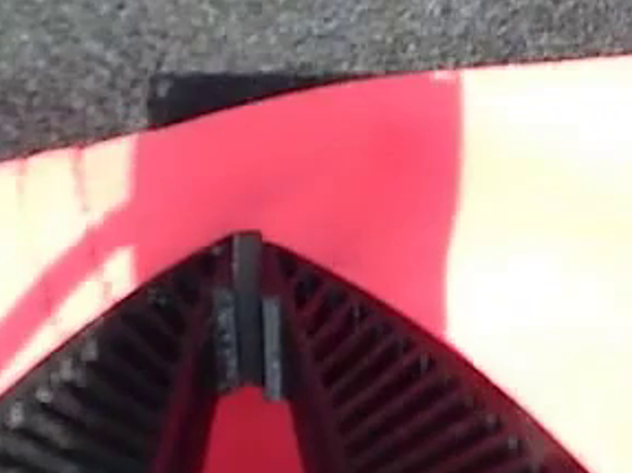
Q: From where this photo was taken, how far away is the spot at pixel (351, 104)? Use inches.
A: 5 inches.
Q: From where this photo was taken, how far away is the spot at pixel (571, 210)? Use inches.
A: 5 inches.
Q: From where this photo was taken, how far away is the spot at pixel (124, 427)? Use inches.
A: 4 inches.
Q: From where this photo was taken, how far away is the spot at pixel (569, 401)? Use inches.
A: 6 inches.
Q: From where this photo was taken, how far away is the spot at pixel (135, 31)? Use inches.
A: 5 inches.
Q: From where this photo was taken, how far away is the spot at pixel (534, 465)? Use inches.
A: 4 inches.
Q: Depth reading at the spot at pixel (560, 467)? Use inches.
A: 4 inches.
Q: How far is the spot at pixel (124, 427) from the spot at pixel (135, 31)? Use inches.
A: 2 inches.
